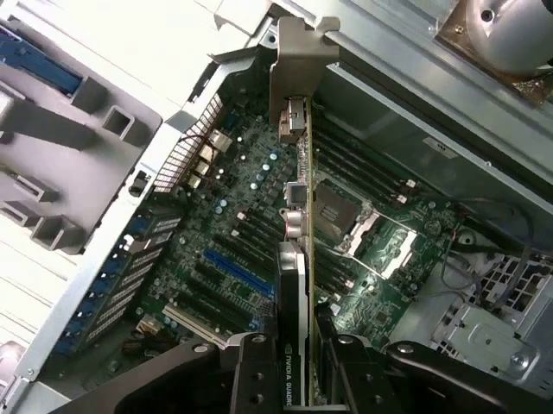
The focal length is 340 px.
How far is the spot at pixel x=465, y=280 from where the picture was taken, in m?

0.420 meters or so.

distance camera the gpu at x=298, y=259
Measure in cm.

The gpu at x=298, y=259 sits about 14.0 centimeters away.

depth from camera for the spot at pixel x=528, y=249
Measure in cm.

Its depth is about 32.2 centimeters.

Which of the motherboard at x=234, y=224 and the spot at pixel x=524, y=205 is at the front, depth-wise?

Closer: the spot at pixel x=524, y=205

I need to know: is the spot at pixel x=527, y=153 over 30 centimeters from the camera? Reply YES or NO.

YES

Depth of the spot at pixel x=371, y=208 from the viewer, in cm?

40.1 centimeters.

